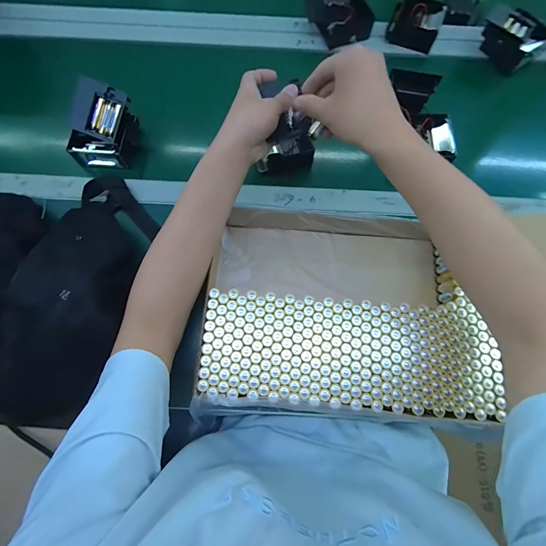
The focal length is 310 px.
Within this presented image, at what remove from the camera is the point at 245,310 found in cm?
39.6

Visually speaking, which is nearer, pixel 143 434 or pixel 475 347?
pixel 143 434

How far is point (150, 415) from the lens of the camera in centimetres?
29.6

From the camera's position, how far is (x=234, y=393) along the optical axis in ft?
1.21

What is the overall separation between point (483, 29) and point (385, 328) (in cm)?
61.7

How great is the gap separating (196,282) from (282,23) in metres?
0.56

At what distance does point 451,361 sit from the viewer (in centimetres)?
37.9

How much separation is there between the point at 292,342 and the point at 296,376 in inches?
1.63

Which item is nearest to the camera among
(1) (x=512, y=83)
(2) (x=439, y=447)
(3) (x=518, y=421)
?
(3) (x=518, y=421)

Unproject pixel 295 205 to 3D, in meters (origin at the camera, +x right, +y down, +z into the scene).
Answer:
(0.037, -0.109, 0.493)

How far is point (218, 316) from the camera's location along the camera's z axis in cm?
39.5

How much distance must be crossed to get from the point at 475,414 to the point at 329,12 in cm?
68.9

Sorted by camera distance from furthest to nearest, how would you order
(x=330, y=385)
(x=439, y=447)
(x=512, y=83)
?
(x=512, y=83) → (x=439, y=447) → (x=330, y=385)

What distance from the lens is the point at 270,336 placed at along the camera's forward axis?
38.7 cm

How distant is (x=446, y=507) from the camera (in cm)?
26.8

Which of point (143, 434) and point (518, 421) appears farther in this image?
point (143, 434)

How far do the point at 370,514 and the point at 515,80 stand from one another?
0.85 meters

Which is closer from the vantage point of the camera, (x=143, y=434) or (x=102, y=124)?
(x=143, y=434)

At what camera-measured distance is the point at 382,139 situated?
30.8 cm

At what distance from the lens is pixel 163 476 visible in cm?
28.7

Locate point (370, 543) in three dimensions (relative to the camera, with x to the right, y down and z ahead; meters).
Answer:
(0.077, 0.214, 0.244)

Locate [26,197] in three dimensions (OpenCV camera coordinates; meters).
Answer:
(-0.385, -0.118, 0.479)

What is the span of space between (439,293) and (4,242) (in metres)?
0.61
